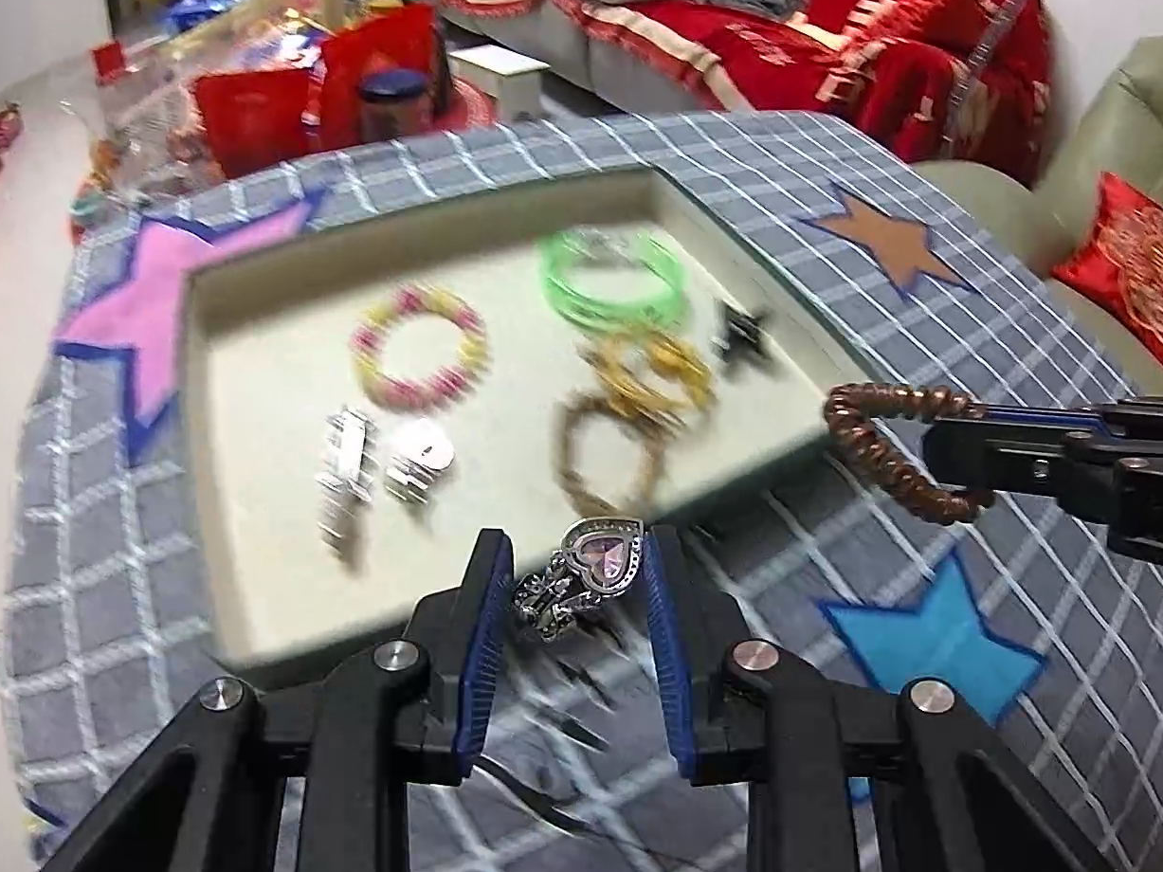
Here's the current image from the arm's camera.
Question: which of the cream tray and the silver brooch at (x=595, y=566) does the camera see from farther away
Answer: The cream tray.

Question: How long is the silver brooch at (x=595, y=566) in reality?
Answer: 0.033 metres.

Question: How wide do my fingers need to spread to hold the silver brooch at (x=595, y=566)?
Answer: 0.015 metres.

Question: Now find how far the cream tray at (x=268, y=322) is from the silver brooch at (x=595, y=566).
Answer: 0.237 metres.

